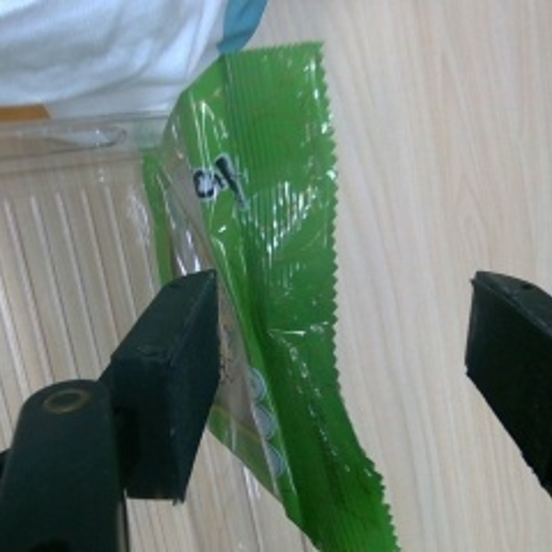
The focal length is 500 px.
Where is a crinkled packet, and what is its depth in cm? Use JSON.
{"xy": [242, 166], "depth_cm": 10.7}
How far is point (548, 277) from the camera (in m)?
0.336
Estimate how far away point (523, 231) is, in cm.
32.5
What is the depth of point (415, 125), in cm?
29.0
